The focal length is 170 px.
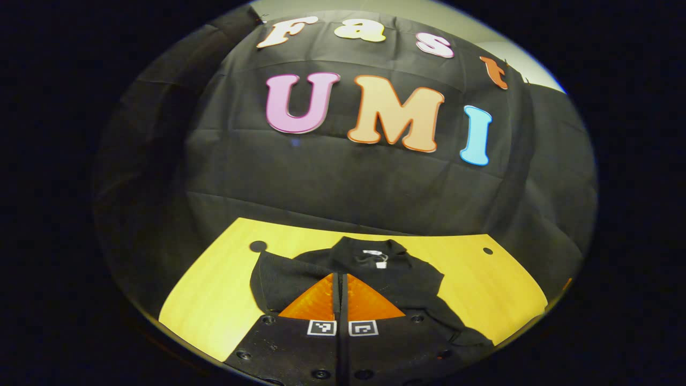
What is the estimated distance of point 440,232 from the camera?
656 millimetres

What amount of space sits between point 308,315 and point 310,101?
646mm

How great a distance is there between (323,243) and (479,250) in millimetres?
587

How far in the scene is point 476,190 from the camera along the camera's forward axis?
21.86 inches

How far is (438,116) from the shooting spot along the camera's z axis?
0.492 m

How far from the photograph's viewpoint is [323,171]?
596 mm

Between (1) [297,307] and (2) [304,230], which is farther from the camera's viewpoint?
(2) [304,230]

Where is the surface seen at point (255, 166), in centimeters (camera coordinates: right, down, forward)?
(-34.3, -12.5, 59.4)

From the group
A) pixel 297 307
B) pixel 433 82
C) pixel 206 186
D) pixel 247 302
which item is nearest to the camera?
pixel 297 307

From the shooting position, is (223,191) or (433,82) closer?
(433,82)

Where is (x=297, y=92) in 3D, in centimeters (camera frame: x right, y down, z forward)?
(-17.2, -43.3, 50.5)

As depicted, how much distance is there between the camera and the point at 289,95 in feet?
1.669

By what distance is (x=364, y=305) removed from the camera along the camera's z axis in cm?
8.7

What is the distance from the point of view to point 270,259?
0.692ft

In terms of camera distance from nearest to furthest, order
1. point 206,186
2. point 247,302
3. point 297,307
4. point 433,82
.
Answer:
1. point 297,307
2. point 247,302
3. point 433,82
4. point 206,186

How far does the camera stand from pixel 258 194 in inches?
24.82

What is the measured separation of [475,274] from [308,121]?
79.6cm

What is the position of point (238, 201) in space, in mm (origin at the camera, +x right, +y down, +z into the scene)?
(-459, 30, 638)

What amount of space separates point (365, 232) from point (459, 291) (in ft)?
1.463

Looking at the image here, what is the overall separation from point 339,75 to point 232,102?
45.9 centimetres

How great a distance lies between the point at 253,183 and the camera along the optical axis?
0.614 m

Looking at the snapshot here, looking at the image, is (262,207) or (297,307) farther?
(262,207)

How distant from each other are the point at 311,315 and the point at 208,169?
795mm
